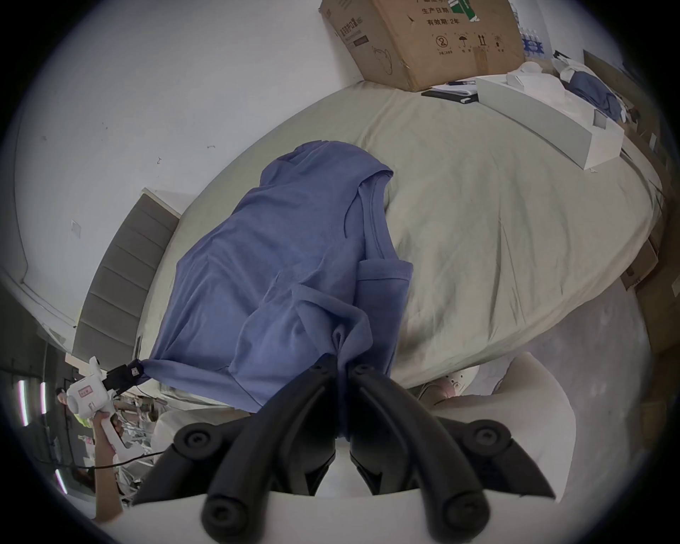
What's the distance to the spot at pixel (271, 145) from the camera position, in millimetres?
664mm
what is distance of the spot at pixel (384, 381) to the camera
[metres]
0.077m
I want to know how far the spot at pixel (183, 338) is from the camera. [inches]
11.0in
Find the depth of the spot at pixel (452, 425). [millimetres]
53mm
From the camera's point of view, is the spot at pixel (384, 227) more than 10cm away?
yes
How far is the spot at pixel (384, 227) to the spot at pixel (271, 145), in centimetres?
71.6cm
